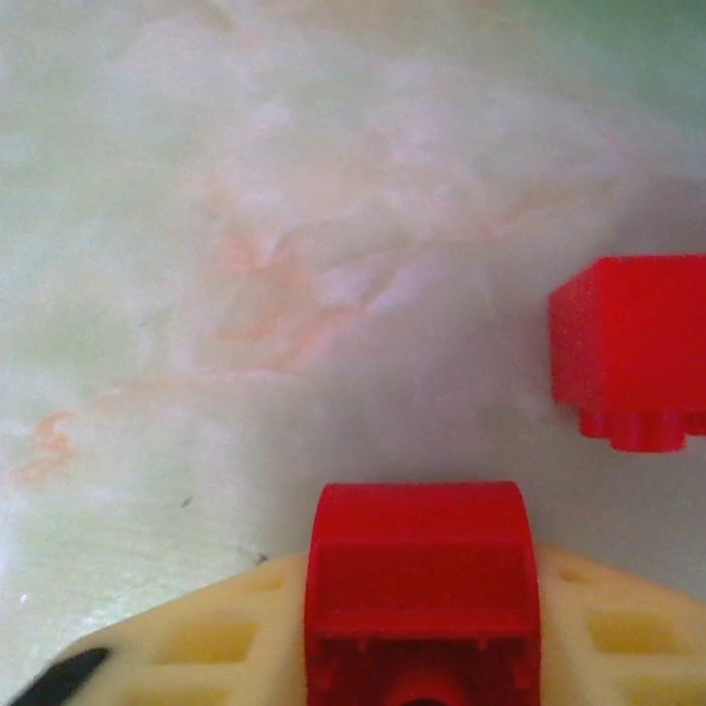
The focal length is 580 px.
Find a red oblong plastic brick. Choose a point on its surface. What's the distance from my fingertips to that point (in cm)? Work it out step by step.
Where the fingertips would meet: pixel (419, 578), depth ≈ 9.3 cm
Red oblong plastic brick: pixel (422, 606), depth ≈ 7.6 cm
Ahead = object depth − fingertip depth = 7.6 − 9.3 = -1.7 cm
Right of the fingertips ≈ 0.0 cm
Down from the fingertips ≈ -0.3 cm
Total distance = √(ahead² + right² + down²) = √((-1.7)² + 0.0² + (-0.3)²) = 1.7 cm
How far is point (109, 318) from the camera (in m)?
0.103
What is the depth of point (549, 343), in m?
0.100
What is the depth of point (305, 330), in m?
0.102
